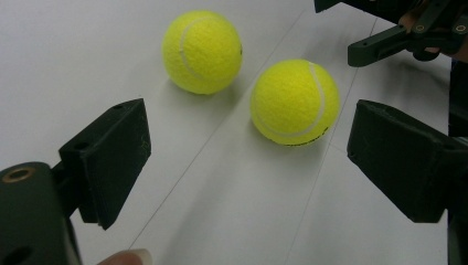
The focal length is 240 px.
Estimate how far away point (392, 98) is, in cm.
26.3
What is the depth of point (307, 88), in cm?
15.8
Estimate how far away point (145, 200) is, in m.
0.164
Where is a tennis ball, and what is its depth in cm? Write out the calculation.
Location: (202, 46)
Edge pixels: (162, 51), (241, 51)
Apparent span = 241 - 162 = 79 px
Real span ≈ 6.0 cm
Distance from the camera = focal length · real span / apparent span = 240 · 6.0 / 79 = 18.2 cm
